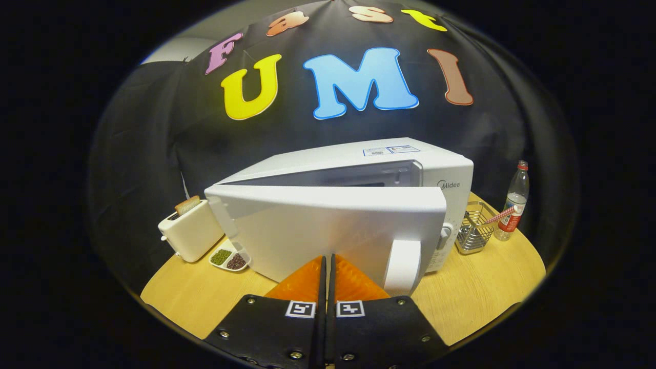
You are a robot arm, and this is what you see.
The distance between the lens and the spot at x=300, y=147 is 547 mm.
From the viewpoint of this photo, the microwave at x=359, y=205 is 112 mm away.
Out of the spot at x=316, y=77 and the spot at x=408, y=268, closest to the camera is the spot at x=408, y=268.
The distance from the camera to the spot at x=331, y=253 comes out to 145 mm.
From where the picture was taken, the spot at x=373, y=252 is about 126 mm away.
